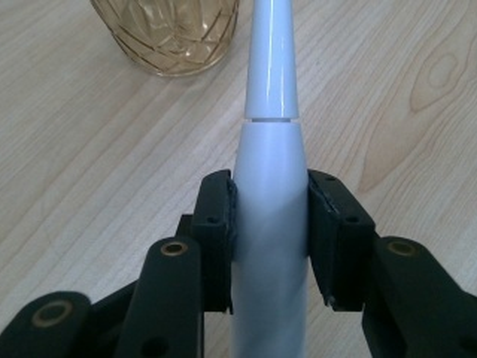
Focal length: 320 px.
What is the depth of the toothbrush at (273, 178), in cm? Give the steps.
Physical span: about 2.1 cm
Opposite edges: (234, 178), (307, 179)
Span in the image = sqrt((307 - 234)^2 + (179 - 178)^2) = 73 px
Distance = focal length * physical span / span in the image = 320 * 2.1 / 73 = 9.2 cm
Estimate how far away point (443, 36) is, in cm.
19.0
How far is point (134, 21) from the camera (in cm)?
14.1
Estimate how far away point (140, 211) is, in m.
0.17
